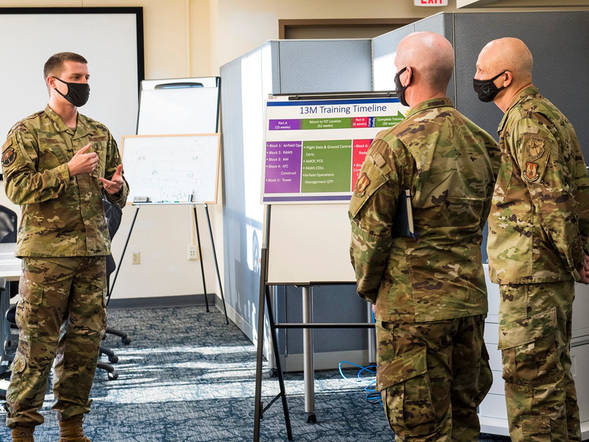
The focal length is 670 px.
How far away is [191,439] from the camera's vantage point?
9.86 feet

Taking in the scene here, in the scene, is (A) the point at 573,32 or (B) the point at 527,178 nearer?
(B) the point at 527,178

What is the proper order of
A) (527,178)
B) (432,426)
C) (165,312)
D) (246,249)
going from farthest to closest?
(165,312) → (246,249) → (527,178) → (432,426)

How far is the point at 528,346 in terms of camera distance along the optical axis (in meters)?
2.32

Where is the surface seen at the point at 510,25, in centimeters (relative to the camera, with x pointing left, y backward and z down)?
(-104, -322, -94)

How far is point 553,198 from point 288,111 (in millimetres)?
1249

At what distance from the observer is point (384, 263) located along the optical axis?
1.89m

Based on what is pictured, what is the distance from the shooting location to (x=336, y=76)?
4.14 meters

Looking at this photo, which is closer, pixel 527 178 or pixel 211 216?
pixel 527 178

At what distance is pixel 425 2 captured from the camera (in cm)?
572

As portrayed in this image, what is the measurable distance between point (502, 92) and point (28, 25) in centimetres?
464

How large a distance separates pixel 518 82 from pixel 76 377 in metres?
2.07

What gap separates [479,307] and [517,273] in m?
0.49

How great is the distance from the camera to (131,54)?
5903mm

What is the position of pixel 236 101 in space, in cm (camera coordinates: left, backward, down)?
(43, -497, -89)

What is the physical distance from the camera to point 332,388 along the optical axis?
3.73 meters

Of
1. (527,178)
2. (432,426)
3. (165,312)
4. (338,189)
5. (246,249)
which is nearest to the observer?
(432,426)

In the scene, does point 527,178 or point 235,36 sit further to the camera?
point 235,36

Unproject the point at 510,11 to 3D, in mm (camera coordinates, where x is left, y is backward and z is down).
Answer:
(-1059, -3276, -1022)

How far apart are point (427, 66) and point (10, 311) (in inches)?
112

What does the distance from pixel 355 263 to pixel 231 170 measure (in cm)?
349

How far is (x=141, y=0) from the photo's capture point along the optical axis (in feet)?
19.5

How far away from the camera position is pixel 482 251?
10.2ft
